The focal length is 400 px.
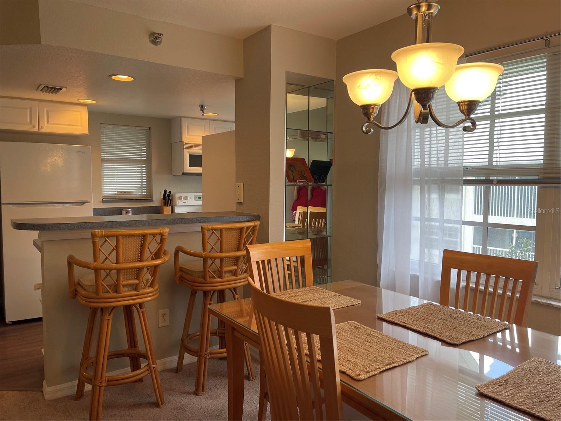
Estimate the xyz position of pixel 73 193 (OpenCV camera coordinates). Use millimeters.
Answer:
(-2126, -171, 4113)

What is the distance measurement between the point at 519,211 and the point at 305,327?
1.76 metres

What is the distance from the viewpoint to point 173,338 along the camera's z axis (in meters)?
2.83

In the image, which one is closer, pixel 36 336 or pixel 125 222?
pixel 125 222

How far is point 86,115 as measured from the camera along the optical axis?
4.31 metres

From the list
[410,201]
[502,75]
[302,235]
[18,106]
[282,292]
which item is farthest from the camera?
[18,106]

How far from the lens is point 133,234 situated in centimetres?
202

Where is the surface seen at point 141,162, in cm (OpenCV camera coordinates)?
(-185, -64, 534)

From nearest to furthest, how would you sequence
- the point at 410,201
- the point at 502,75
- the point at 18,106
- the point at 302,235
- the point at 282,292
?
the point at 282,292 → the point at 502,75 → the point at 410,201 → the point at 302,235 → the point at 18,106

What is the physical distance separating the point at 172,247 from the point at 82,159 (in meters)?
2.06

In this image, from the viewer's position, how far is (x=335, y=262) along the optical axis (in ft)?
10.9

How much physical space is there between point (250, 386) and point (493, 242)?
1.71 m

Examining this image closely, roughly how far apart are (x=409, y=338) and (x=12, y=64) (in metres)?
3.02

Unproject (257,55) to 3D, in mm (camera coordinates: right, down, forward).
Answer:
(-170, -1140, 2957)

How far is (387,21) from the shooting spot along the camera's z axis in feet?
9.16

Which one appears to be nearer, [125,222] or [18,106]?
[125,222]

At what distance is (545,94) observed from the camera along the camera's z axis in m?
2.05

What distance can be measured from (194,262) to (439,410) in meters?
1.99

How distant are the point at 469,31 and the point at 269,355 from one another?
7.25ft

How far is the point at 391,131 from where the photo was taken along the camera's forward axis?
2.77 m

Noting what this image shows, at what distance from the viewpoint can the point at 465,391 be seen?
103cm

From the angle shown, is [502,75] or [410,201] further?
[410,201]

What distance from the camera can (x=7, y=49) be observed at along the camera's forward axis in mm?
2426
